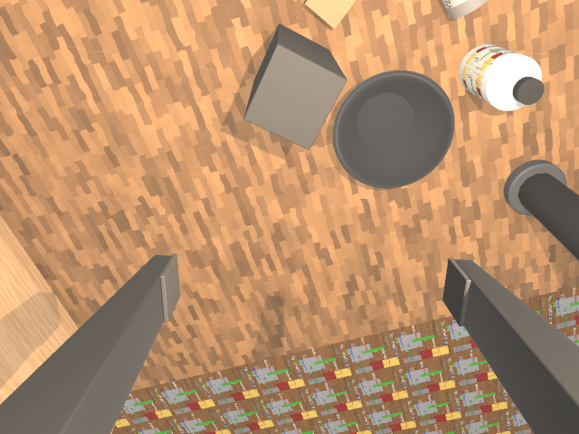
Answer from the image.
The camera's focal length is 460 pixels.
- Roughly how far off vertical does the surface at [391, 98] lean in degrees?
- roughly 89°
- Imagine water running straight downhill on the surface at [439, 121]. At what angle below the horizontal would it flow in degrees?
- roughly 58°
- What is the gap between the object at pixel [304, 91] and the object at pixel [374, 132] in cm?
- roughly 4 cm
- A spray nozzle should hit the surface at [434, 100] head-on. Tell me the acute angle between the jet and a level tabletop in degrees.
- roughly 31°
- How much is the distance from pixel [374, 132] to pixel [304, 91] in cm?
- roughly 25 cm
